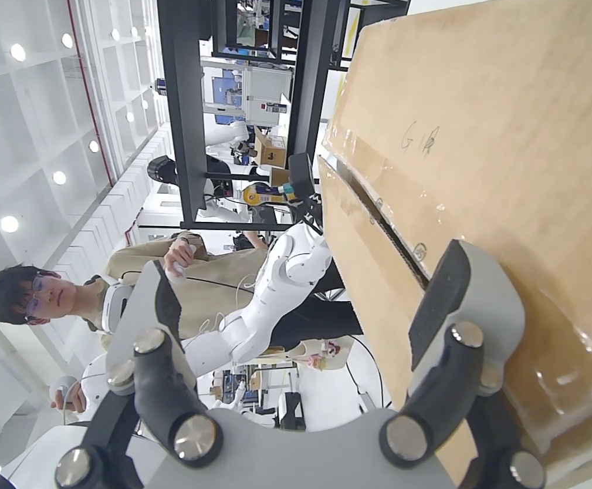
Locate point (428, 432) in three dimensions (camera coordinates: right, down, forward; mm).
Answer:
(27, 39, 57)

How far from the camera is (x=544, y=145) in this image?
8.1 cm

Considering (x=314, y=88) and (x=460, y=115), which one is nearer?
(x=460, y=115)

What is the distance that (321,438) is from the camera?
0.059 meters

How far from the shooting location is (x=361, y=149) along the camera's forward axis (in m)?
0.204

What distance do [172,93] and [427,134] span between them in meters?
0.678

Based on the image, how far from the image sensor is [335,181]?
0.789ft

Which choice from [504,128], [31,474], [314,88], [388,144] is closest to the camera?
[504,128]

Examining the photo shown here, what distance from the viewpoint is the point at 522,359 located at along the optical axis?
8.3 cm

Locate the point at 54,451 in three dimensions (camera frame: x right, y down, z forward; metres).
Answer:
(-0.349, 0.298, 0.414)

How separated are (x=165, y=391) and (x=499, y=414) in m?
0.085

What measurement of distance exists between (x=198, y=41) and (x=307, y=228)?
2.357 feet

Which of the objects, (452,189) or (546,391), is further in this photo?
(452,189)

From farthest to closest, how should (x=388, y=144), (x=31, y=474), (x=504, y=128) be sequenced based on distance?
(x=31, y=474) → (x=388, y=144) → (x=504, y=128)

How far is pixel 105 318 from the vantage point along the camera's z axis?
0.936 metres

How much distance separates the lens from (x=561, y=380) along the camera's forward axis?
71 mm

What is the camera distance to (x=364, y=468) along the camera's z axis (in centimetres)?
5.4

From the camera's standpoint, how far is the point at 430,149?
0.135m

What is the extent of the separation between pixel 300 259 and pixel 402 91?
1.285ft

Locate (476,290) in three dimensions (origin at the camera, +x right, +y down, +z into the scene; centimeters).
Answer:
(5.0, 1.4, 7.6)

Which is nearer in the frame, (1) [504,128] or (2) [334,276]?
(1) [504,128]

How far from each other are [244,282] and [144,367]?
3.015ft
